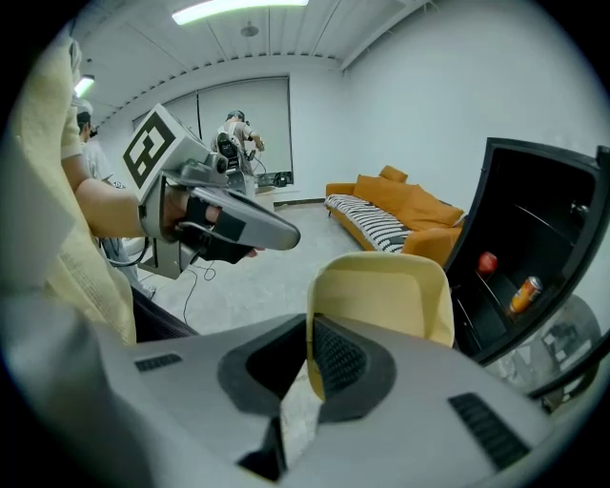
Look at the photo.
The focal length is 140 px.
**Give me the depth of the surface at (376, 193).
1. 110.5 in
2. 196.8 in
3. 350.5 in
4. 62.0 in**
4

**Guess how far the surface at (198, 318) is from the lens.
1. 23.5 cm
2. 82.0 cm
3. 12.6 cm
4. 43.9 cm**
2

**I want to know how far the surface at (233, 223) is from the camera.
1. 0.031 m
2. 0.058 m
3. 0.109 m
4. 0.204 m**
3

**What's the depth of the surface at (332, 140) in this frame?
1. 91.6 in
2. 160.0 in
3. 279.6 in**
1

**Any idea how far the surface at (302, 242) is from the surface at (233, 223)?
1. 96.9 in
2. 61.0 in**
2

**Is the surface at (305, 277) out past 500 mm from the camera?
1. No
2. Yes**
2

